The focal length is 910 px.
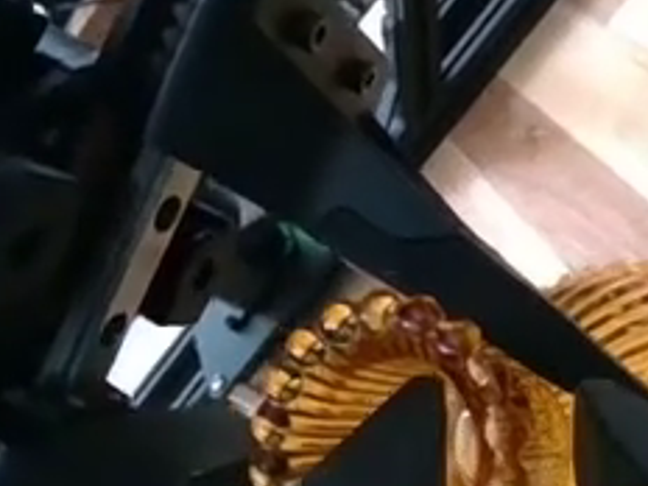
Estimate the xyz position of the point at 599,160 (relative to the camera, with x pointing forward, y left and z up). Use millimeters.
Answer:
(405, -127, 38)

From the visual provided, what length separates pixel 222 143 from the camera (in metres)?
0.128

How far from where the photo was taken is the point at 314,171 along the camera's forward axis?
0.427ft

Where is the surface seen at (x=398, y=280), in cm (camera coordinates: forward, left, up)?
(12.6, -1.1, -0.5)

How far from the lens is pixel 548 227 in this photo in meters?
0.412

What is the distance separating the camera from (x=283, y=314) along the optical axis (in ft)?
1.716

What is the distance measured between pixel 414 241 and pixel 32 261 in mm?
57

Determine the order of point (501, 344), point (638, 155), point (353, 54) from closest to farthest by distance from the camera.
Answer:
point (501, 344) → point (353, 54) → point (638, 155)

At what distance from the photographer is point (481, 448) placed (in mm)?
110

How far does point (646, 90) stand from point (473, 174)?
11.0 cm

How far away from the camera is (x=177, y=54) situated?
12.7cm

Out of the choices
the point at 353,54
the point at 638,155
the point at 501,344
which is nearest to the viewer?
the point at 501,344

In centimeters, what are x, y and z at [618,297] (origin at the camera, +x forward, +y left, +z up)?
(16.1, -5.5, -1.0)

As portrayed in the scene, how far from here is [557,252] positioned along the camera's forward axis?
39.9 cm

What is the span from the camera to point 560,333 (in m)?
0.123

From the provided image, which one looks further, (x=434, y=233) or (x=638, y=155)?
(x=638, y=155)

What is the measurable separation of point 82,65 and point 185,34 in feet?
0.079

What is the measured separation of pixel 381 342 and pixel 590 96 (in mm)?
344

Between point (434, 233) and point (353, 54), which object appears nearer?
point (434, 233)

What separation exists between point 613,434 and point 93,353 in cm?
9.4

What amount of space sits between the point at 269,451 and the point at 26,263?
0.152 ft

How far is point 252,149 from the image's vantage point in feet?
0.424
